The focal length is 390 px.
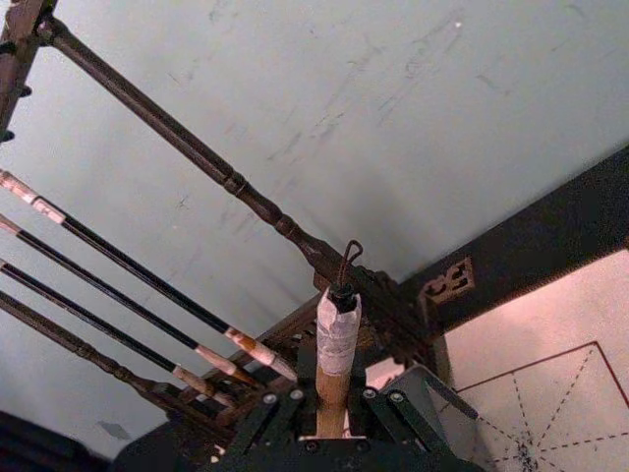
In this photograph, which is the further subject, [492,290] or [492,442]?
[492,290]

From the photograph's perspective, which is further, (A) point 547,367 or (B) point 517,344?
(B) point 517,344

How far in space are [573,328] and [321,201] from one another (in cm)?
22.1

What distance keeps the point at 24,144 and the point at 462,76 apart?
0.411m

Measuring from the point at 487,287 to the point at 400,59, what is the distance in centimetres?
18.7

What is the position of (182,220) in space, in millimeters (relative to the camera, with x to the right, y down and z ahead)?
(-138, -17, 411)

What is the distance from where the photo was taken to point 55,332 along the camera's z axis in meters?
0.345

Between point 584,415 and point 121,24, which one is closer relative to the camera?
point 584,415

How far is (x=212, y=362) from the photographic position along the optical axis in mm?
319

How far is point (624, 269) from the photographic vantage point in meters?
0.227

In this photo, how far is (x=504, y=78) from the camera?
0.279 m

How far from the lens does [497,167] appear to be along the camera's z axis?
32.0 centimetres

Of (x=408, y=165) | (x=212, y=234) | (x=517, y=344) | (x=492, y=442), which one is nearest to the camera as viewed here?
(x=492, y=442)

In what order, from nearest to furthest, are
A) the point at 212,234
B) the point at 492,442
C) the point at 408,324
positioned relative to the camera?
the point at 492,442 < the point at 408,324 < the point at 212,234

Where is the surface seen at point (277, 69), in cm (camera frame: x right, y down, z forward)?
(-2.7, -13.0, 30.0)

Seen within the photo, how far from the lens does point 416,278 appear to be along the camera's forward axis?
39.1 cm

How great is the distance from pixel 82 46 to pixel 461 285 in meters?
0.311

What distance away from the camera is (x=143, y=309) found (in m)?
0.301

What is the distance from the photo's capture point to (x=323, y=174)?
0.350 meters

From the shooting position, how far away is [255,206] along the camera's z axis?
23.8 centimetres

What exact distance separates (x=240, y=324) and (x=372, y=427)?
380mm

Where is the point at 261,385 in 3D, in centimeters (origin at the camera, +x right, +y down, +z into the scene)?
(-4.5, 13.4, 34.7)

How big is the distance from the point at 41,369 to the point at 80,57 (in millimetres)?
669
